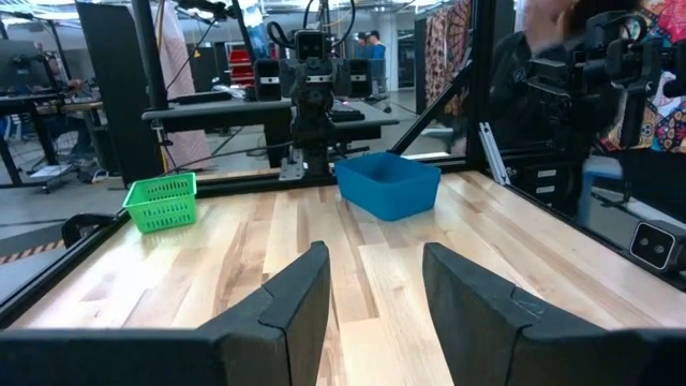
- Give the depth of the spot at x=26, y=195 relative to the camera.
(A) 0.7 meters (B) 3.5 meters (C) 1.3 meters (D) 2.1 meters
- (B)
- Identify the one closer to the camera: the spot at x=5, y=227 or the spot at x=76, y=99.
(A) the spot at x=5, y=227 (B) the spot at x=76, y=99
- (A)
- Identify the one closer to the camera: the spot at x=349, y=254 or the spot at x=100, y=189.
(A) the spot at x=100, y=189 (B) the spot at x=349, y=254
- (B)
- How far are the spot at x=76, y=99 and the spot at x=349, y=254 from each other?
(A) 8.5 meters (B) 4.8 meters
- (B)
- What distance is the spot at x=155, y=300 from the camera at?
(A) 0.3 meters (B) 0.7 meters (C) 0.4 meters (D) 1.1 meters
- (C)
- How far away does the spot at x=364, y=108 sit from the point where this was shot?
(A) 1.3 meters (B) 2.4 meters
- (A)
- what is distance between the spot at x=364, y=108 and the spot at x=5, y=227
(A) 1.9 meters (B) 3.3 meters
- (B)
